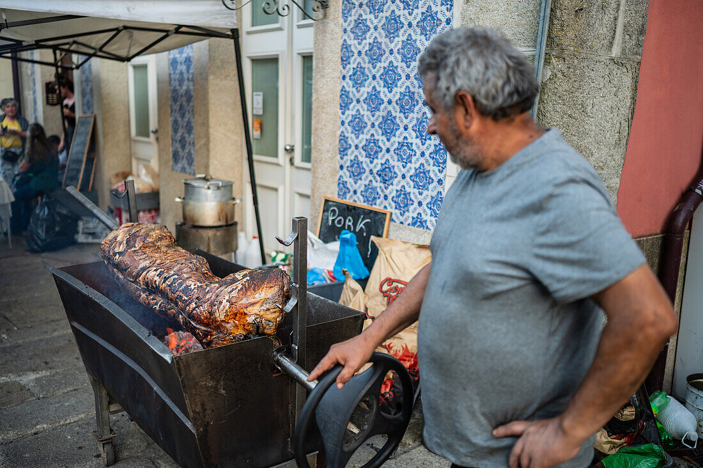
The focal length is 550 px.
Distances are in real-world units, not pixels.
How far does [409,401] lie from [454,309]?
0.56 m

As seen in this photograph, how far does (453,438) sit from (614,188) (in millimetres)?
2471

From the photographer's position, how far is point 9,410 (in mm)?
3521

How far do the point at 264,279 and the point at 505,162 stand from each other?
47.8 inches

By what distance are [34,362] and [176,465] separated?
6.17 feet

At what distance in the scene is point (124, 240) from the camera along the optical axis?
2.92 m

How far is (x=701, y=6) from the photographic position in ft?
11.8

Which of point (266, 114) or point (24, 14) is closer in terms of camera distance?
point (24, 14)

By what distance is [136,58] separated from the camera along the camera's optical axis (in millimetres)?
8062

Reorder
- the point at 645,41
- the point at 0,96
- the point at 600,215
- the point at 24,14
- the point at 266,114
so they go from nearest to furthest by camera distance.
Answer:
the point at 600,215 → the point at 645,41 → the point at 24,14 → the point at 266,114 → the point at 0,96

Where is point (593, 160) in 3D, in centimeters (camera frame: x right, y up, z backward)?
(143, 43, -324)

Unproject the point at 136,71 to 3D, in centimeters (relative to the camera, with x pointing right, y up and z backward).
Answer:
(-328, 247, -840)

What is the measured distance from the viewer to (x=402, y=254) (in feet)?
12.1

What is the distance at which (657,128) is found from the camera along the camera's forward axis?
11.7 feet

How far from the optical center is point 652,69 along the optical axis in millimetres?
3416

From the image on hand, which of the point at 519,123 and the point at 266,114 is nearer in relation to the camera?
the point at 519,123

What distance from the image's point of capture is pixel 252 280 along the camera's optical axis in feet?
7.41

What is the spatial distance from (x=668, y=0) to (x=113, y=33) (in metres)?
5.01

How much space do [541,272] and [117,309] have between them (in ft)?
5.86

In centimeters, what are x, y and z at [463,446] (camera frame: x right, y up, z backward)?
(29, -56, -144)

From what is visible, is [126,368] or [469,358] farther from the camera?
[126,368]

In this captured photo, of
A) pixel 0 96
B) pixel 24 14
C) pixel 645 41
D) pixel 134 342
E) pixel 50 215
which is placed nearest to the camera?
pixel 134 342

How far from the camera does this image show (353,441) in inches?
67.0
